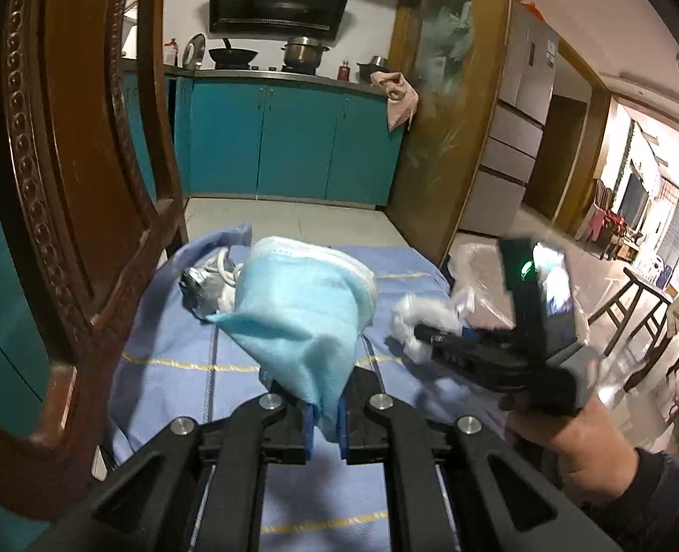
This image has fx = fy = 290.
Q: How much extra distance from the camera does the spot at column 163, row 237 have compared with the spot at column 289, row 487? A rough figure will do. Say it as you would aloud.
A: Twelve centimetres.
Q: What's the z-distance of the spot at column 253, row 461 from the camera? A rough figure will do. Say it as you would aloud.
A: Five centimetres.
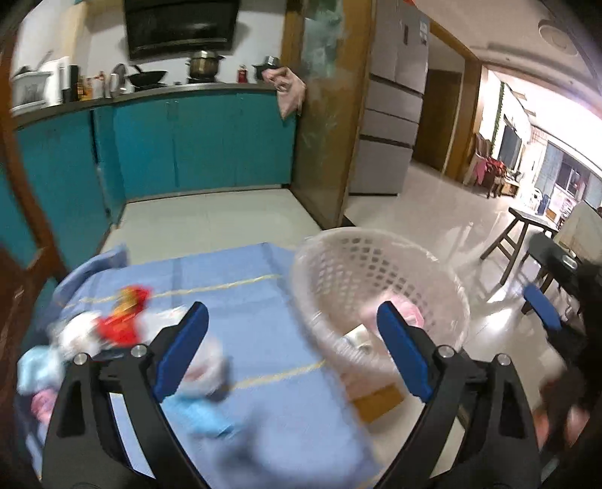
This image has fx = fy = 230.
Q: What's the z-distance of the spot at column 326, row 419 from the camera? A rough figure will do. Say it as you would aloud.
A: Eighteen centimetres.
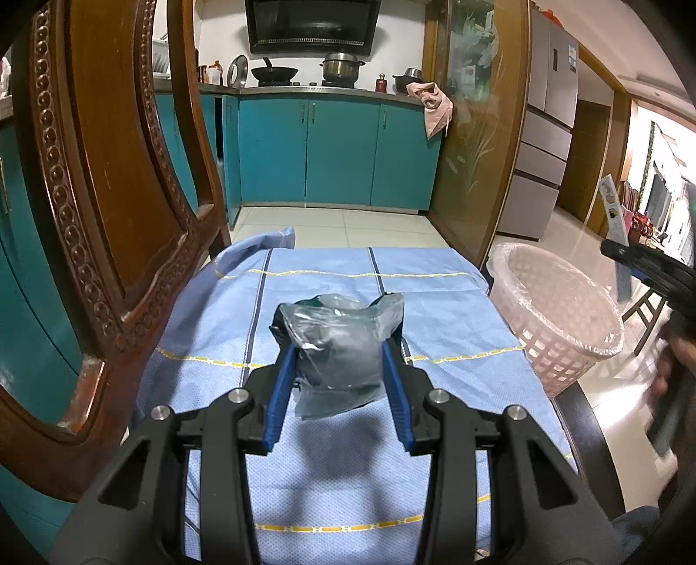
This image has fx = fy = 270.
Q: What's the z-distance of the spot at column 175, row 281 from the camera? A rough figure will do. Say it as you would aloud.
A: Twenty-three centimetres.
